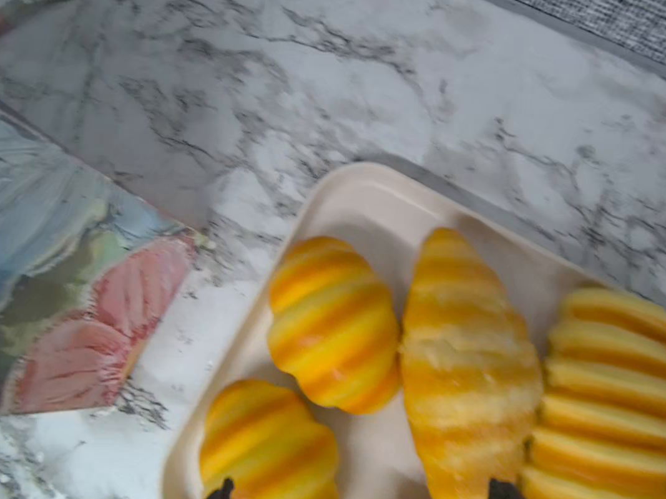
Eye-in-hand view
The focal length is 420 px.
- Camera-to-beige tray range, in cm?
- 25.3 cm
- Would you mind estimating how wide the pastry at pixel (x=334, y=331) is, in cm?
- 6.2 cm
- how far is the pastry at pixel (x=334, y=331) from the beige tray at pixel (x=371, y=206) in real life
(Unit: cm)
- 8.8 cm
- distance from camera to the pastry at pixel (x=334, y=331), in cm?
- 19.5 cm
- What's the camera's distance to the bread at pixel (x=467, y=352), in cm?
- 18.4 cm
